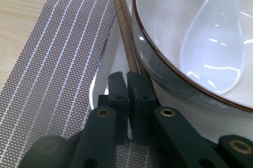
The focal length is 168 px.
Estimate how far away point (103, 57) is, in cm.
15.0
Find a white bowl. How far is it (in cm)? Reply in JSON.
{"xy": [163, 25], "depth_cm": 13.0}
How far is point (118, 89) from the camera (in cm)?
8.4
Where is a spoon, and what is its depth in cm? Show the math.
Location: (217, 37)
Endpoints: (184, 38), (242, 38)
Span in pixels = 242 - 184 = 58 px
Real span ≈ 3.7 cm
Distance = focal length · real span / span in pixels = 168 · 3.7 / 58 = 10.7 cm
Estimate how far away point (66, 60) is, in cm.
15.1
